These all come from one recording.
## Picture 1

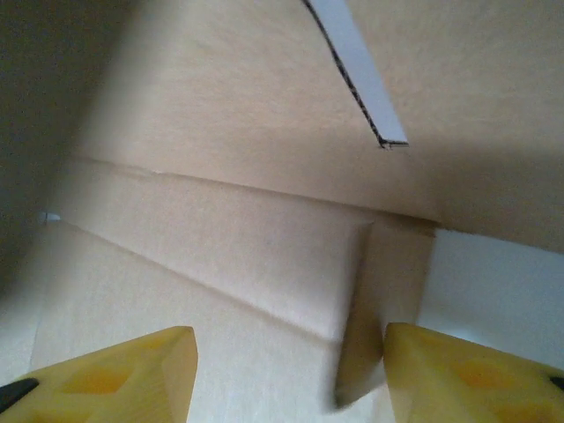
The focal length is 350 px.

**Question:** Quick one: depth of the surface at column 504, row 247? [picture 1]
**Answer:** about 102 millimetres

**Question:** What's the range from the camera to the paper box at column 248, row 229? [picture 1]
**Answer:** about 161 millimetres

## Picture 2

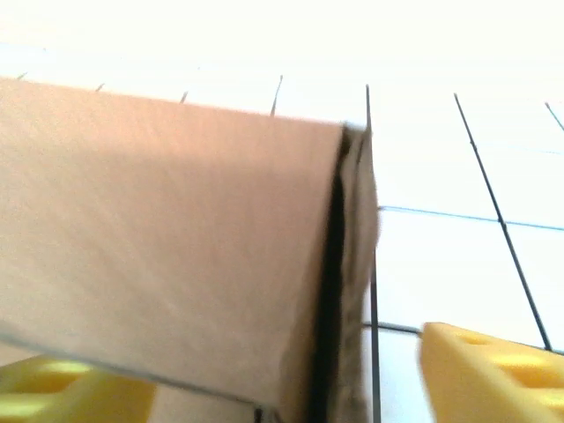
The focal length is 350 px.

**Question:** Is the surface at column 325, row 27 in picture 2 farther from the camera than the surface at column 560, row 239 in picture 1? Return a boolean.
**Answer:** true

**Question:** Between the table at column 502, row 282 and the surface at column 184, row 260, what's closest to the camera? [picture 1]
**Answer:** the table at column 502, row 282

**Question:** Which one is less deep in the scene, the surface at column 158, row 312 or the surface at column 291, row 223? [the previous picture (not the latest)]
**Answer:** the surface at column 291, row 223

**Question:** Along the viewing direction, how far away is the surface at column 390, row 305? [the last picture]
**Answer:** about 213 millimetres

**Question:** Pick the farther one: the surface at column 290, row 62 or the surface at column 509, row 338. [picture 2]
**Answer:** the surface at column 290, row 62

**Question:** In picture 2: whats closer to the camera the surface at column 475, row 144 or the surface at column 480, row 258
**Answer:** the surface at column 480, row 258

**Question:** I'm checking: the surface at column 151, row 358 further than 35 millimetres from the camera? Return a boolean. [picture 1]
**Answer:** true

